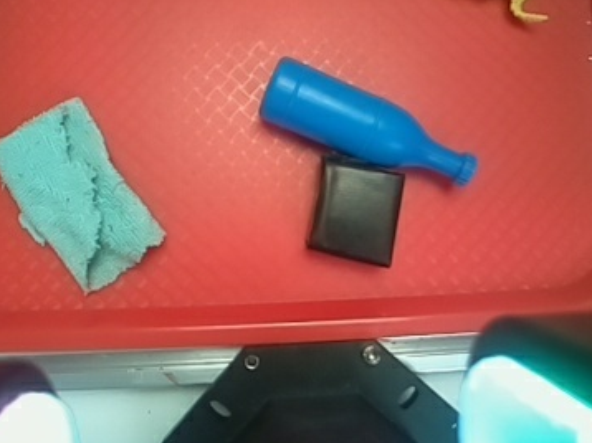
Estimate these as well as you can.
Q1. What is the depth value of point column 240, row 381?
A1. 26.6 centimetres

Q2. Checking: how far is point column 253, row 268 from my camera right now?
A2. 28.2 centimetres

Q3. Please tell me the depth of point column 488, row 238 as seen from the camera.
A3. 29.0 centimetres

